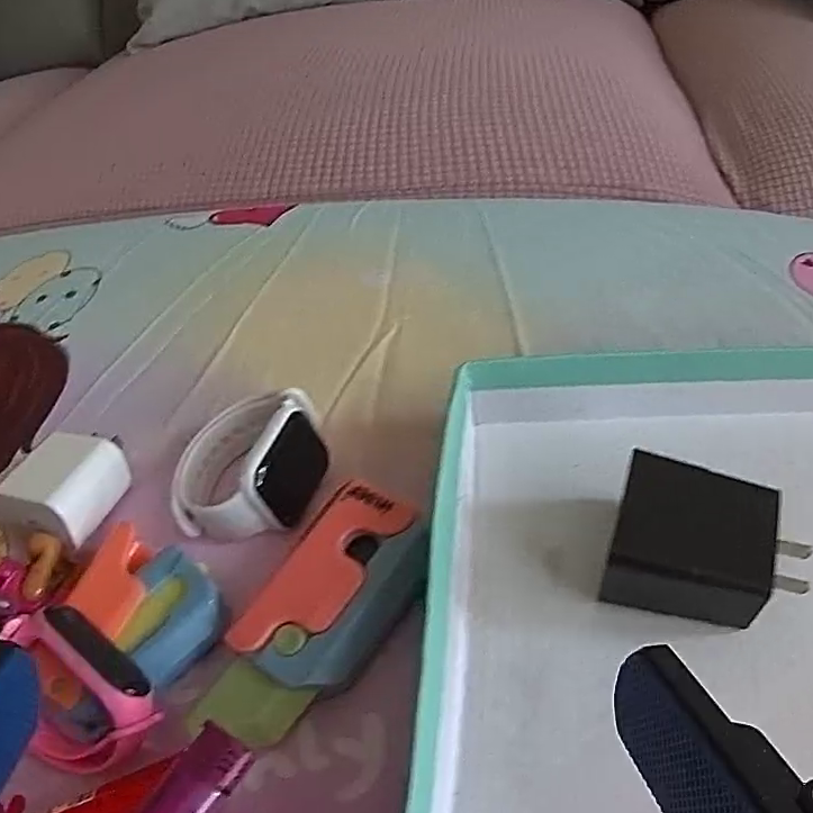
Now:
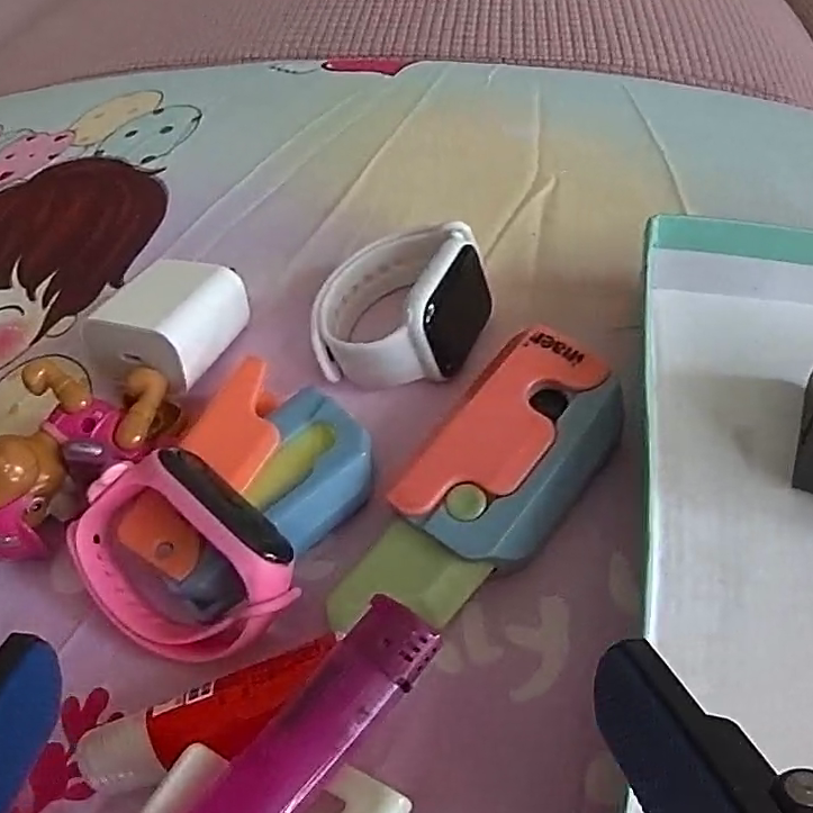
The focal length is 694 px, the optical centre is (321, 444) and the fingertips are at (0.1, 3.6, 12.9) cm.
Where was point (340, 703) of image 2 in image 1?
[176, 805]
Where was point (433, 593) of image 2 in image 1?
[263, 715]
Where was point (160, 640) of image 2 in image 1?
[58, 756]
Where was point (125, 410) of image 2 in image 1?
[29, 568]
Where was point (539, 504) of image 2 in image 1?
[350, 637]
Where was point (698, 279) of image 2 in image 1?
[516, 412]
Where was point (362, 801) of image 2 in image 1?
out of view
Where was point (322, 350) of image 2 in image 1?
[180, 512]
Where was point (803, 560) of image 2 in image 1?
[605, 665]
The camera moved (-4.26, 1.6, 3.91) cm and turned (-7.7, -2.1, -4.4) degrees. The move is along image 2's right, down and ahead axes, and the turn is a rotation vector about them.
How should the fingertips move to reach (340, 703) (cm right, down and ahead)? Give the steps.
Match in image 1: (176, 805)
Lens distortion: too large to triangulate
Depth by eye: about 13.6 cm
Right of the camera: about 0.4 cm
Down from the camera: about 5.3 cm
From the fingertips = (right, down, depth) - fingertips = (0.4, 5.3, 13.6) - (0.1, 3.6, 12.9) = (0.3, 1.7, 0.7) cm
Is that point where the fingertips would close? maybe
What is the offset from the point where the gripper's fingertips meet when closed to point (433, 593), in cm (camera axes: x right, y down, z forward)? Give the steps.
Match in image 1: (263, 715)
Lens distortion: small
Corrected for the turn = (263, 715) rotated by (7.7, 2.1, 4.4) degrees = (274, 608)
Disparity in x = 274 - 433 = -159 px
Pixels from centre = 274 - 321 = -47 px
Depth = (focal length * move right - pixels from centre * move ahead) / disparity = (694 * (-4.26) - (-47) * 3.91) / (-159) = (-2956.44 - (-183.77)) / (-159) = -2772.67 / (-159) = 17.4 cm
Right of the camera = (x - centre x) * depth / focal length = (433 - 321) * 17.4 / 694 = 2.8 cm
Down from the camera = (y - centre y) * depth / focal length = (593 - 444) * 17.4 / 694 = 3.7 cm
From the fingertips = (right, down, depth) - fingertips = (2.8, 3.7, 17.4) - (0.1, 3.6, 12.9) = (2.7, 0.1, 4.5) cm
Is that point where the fingertips would close? no
